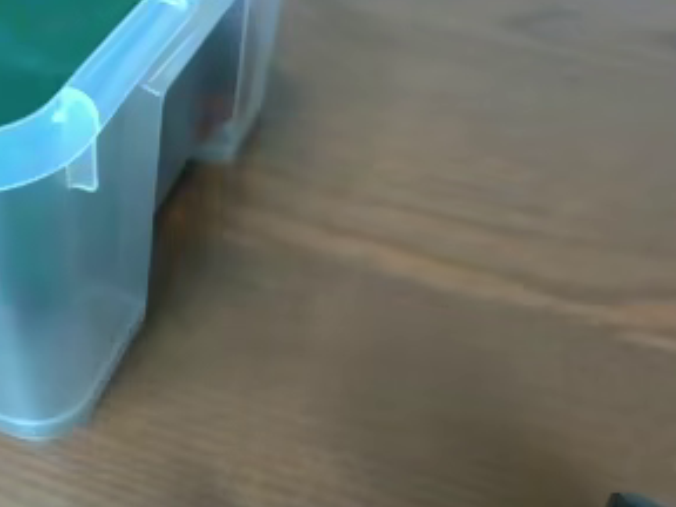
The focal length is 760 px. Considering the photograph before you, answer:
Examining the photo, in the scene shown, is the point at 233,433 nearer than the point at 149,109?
No

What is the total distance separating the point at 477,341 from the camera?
31.0 centimetres

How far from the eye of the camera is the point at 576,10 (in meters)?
0.54

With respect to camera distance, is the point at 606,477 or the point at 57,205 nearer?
the point at 57,205

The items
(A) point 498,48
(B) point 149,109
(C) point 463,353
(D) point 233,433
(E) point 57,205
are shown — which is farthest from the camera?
(A) point 498,48

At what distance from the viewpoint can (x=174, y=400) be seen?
10.65 inches

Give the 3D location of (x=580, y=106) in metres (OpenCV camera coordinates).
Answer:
(0.130, -0.080, 0.446)

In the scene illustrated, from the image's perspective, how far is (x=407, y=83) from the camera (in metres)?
0.45

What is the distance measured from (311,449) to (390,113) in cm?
21.6

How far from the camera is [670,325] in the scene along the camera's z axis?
33.0 cm

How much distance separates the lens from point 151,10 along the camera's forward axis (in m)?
0.20

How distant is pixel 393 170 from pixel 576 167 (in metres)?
0.09

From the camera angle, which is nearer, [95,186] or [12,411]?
[95,186]

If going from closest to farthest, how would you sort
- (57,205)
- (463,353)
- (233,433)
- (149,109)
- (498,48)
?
(57,205) → (149,109) → (233,433) → (463,353) → (498,48)

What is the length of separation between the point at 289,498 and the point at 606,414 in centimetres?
12.2

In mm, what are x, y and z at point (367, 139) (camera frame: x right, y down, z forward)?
(13, -59, 403)

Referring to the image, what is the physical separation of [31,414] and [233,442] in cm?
7.0

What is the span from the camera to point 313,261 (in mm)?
332

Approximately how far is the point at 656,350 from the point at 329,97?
8.24 inches

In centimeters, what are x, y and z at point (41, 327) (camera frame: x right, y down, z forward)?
(-8.5, 2.1, 20.7)

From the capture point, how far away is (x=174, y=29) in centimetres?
20.0

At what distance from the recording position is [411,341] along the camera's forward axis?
1.004 feet

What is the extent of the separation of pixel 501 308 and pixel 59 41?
201mm
